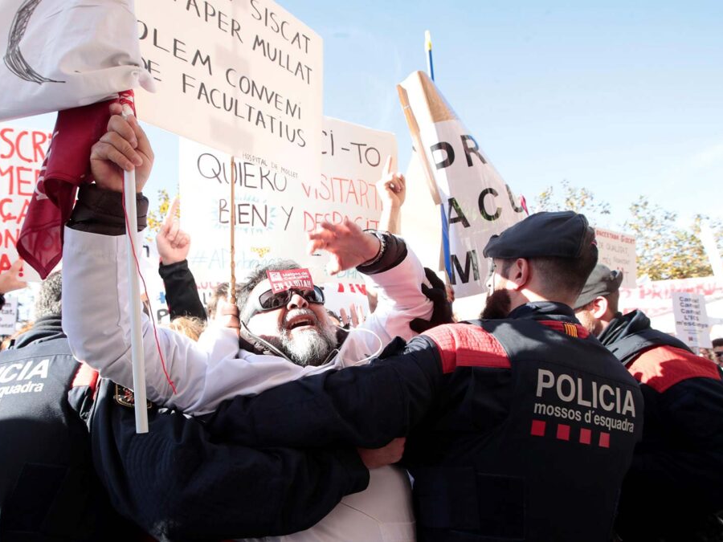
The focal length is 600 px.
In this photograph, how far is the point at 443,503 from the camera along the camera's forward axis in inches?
70.3

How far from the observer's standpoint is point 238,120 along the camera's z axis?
11.3ft

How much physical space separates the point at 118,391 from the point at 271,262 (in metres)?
1.26

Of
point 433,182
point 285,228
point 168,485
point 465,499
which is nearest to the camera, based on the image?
point 168,485

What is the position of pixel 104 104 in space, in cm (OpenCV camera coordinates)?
(-71, -46, 162)

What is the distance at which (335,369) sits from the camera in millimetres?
1911

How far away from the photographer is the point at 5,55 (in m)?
1.69

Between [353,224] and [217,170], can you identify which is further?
[217,170]

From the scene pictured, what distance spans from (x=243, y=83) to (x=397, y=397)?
8.36 feet

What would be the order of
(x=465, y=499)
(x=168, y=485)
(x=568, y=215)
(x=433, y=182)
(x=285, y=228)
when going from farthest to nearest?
(x=285, y=228)
(x=433, y=182)
(x=568, y=215)
(x=465, y=499)
(x=168, y=485)

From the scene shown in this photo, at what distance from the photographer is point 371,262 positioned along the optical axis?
266cm

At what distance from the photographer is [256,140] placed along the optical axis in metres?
3.60

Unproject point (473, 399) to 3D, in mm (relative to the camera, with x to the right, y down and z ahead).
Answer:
(322, 372, 1762)

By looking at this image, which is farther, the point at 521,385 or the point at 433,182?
the point at 433,182

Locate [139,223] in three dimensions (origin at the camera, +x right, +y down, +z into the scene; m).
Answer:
(-0.65, -0.14, 1.72)

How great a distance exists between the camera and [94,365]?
160 centimetres

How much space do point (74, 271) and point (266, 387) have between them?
662 mm

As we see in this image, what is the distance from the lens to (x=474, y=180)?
364 cm

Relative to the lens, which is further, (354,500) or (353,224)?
(353,224)

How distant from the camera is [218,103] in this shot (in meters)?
3.34

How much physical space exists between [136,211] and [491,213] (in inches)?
99.1

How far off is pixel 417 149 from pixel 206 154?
154 cm

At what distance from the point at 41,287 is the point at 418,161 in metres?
2.37
